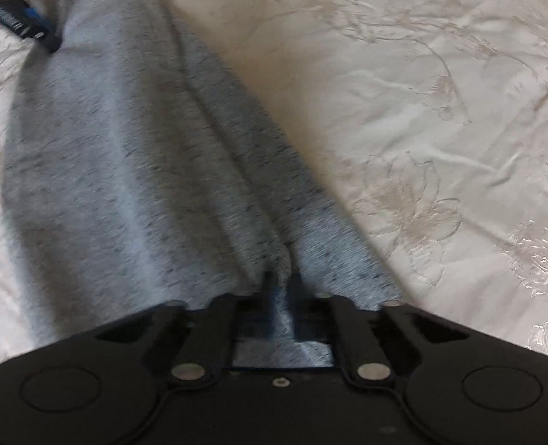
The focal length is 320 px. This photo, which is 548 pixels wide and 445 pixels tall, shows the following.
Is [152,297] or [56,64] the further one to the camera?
[56,64]

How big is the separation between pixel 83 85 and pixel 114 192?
3.24 inches

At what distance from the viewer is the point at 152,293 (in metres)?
0.135

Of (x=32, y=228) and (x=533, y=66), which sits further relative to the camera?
(x=533, y=66)

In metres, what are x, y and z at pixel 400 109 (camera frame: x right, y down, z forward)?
(0.072, -0.064, 0.162)

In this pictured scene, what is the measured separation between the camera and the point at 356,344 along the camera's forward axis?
68 millimetres

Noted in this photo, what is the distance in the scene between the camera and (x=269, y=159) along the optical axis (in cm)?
14.7

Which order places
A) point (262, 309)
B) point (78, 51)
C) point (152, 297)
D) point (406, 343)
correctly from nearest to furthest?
point (406, 343) → point (262, 309) → point (152, 297) → point (78, 51)

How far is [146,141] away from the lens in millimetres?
144

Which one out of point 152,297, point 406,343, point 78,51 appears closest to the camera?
point 406,343

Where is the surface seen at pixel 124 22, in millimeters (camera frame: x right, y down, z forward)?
(-103, -134, 165)

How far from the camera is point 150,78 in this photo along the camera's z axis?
0.504 ft

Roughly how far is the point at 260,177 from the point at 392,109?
0.086m

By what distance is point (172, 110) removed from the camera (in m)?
0.151

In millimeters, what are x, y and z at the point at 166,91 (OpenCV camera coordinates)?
(-59, -70, 153)

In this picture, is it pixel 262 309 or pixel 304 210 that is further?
pixel 304 210

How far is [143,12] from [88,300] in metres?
0.186

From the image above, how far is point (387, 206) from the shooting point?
147mm

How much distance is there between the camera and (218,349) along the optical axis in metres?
0.066

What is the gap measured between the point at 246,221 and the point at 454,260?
105 mm

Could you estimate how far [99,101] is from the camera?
155 millimetres

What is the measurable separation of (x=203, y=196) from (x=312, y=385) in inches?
4.12

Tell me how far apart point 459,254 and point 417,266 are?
2.6 cm
